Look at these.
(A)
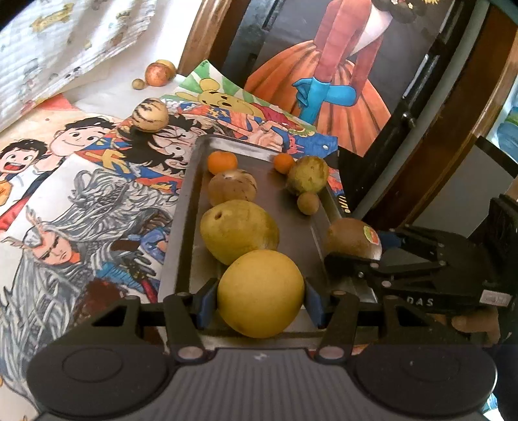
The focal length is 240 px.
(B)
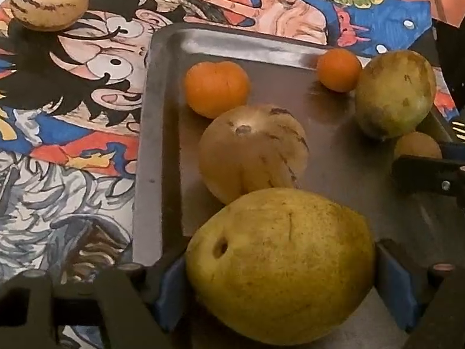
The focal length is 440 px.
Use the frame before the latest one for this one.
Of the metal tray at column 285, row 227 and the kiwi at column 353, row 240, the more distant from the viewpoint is the metal tray.
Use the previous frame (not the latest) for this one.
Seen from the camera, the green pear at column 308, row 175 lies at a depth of 0.295 m.
